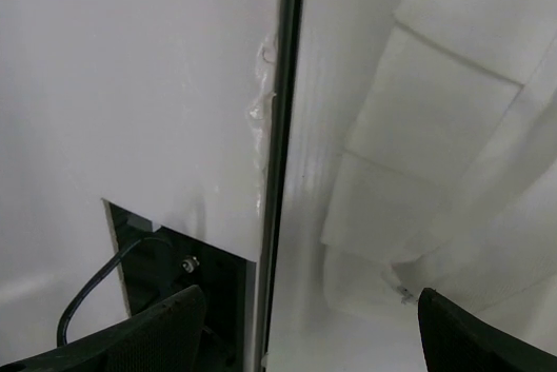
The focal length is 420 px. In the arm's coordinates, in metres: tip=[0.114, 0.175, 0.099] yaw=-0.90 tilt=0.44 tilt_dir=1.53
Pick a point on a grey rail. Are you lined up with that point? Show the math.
Grey rail: pixel (279, 152)
Going straight down, the gripper lands at: (367, 201)
Offset right in the picture ≈ -0.058 m
Offset up in the picture ≈ 0.011 m
Picture right, in the arm's axes = (cos(yaw), sin(yaw)) = (cos(-0.90), sin(-0.90)) = (0.622, -0.783)
Picture up, in the arm's axes = (-sin(yaw), cos(yaw)) = (0.783, 0.622)
Move = offset right * picture right + offset up * picture up = -0.058 * (0.622, -0.783) + 0.011 * (0.783, 0.622) = (-0.027, 0.052) m
Target = tip + move = (0.114, 0.175) + (-0.027, 0.052) = (0.087, 0.227) m
Distance to move = sqrt((-0.027)^2 + 0.052^2) = 0.059 m
Lined up (within 0.02 m)? 0.059 >= 0.02, so no
